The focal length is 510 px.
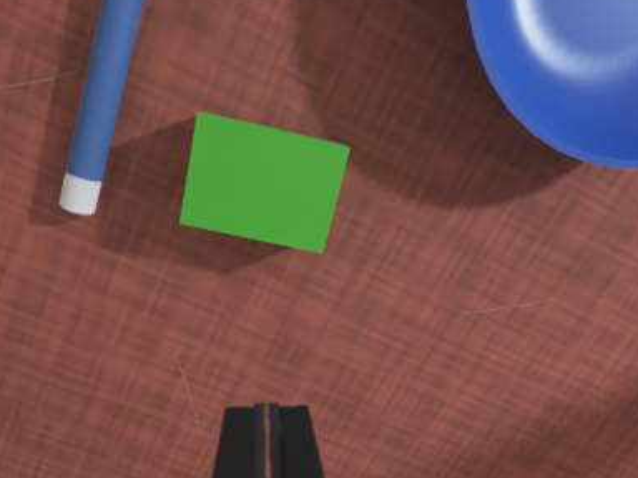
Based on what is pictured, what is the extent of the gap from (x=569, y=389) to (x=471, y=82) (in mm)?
159

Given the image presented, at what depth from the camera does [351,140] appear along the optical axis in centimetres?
21.9

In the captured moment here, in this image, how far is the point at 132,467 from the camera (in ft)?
0.802

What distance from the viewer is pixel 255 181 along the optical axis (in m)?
0.192

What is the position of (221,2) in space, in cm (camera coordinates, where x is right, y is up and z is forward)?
(-3.8, 8.9, 20.2)

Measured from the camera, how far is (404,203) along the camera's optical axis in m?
0.229

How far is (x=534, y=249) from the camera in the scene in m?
0.241

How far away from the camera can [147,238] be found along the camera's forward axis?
21.8 centimetres

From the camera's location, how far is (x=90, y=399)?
0.764ft

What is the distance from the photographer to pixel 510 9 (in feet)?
0.684

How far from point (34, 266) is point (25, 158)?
4.7 cm

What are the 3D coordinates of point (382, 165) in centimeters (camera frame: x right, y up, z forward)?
(2.6, 3.1, 22.3)
